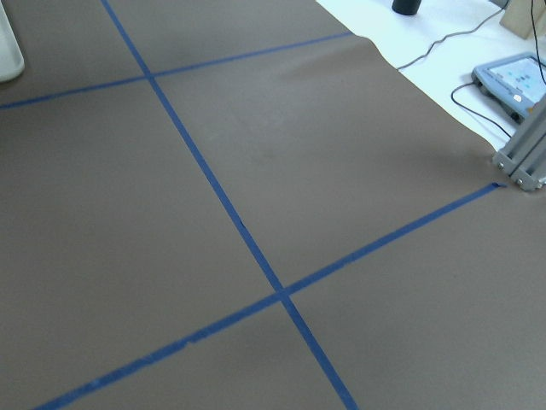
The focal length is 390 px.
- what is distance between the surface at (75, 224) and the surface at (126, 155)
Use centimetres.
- Best guess: 11.2 centimetres.
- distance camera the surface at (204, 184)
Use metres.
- Around 0.484 metres.
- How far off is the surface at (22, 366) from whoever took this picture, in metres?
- Roughly 0.335 metres from the viewpoint.
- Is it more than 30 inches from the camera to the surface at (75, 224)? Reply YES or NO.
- NO
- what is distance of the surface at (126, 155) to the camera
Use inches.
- The camera is 19.6 inches from the surface at (126, 155).
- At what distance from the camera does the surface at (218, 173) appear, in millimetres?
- I'd say 497 millimetres.
